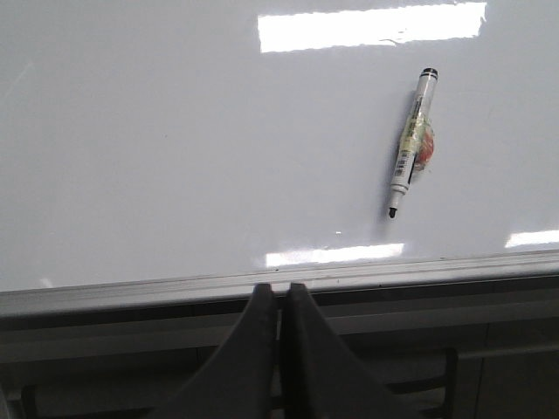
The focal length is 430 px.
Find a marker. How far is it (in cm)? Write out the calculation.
Location: (416, 122)
Endpoints: (390, 216), (430, 68)
Span in the image = sqrt((430 - 390)**2 + (216 - 68)**2) = 153 px
Actual span ~ 13.3 cm
Distance = focal length * actual span / span in the image = 430 * 13.3 / 153 = 37.4 cm
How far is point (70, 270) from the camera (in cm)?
33.1
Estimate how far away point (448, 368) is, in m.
0.42
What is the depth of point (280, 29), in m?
0.40
